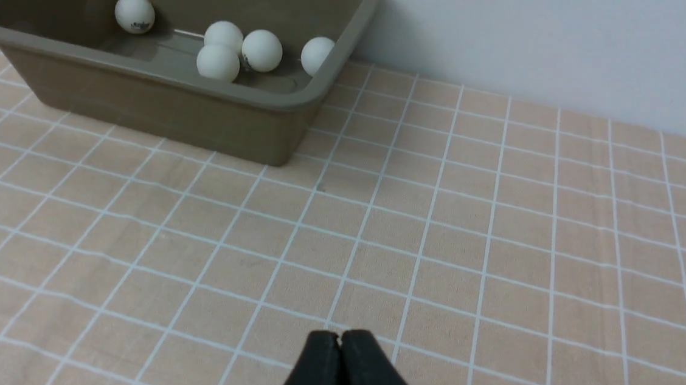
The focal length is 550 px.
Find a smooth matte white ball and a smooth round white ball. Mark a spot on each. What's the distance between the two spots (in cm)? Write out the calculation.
Smooth matte white ball: pixel (135, 26), depth ~ 58.9 cm
Smooth round white ball: pixel (262, 47), depth ~ 53.9 cm
Difference across the image ~ 14.6 cm
Depth difference = 58.9 - 53.9 = 5.0 cm
Distance = sqrt(difference across the image**2 + depth difference**2) = sqrt(14.6**2 + 5.0**2) = 15.4 cm
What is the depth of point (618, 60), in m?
0.507
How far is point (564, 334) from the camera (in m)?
0.374
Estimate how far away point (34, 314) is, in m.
0.361
